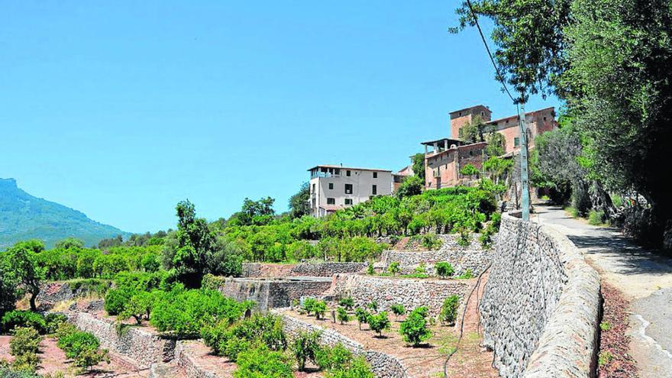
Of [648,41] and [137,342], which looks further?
[137,342]

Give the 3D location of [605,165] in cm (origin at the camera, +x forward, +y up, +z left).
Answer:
(2006, 92, -1046)

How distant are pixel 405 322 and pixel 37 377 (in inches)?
732

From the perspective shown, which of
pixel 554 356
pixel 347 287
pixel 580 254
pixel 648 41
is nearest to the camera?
pixel 554 356

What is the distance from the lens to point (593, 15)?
16.5 meters

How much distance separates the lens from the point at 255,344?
24.2 m

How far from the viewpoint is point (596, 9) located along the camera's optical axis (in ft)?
52.3

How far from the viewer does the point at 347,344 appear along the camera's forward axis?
20594 millimetres

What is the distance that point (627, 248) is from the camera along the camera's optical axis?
19172 mm

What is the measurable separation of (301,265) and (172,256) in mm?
10811

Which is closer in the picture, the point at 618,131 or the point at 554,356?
the point at 554,356

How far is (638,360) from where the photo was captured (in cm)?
751

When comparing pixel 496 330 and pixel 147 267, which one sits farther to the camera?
pixel 147 267

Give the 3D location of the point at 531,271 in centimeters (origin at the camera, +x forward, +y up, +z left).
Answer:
(1285, -205, -484)

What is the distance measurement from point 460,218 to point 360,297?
1277 centimetres

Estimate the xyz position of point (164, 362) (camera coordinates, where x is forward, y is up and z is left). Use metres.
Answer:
(28.44, -9.52, 9.41)

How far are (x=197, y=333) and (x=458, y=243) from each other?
643 inches

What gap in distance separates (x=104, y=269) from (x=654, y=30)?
184ft

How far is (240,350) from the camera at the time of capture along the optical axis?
24000mm

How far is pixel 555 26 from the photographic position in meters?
21.3

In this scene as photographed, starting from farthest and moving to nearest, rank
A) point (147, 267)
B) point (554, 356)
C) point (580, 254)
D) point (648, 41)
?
point (147, 267) > point (648, 41) > point (580, 254) > point (554, 356)

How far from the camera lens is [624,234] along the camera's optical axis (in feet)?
80.1

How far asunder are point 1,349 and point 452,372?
32189 millimetres
